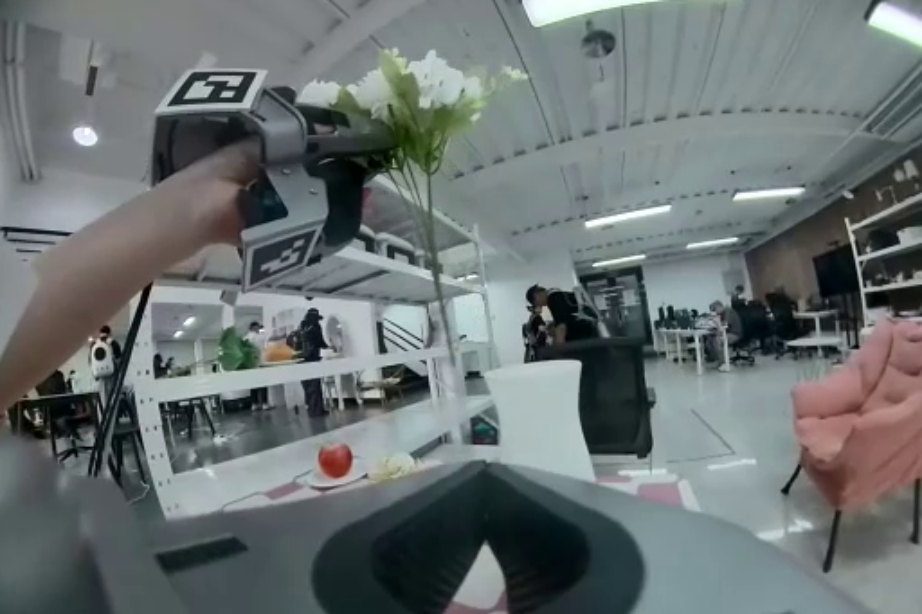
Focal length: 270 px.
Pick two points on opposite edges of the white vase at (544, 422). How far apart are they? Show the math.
True span ≈ 5.9 cm
Edges: (501, 428), (578, 419)
Span in pixels = sqrt((578 - 501)^2 + (428 - 419)^2) = 78 px
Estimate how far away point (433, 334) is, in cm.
234.1
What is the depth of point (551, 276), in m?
5.170
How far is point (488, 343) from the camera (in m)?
2.046
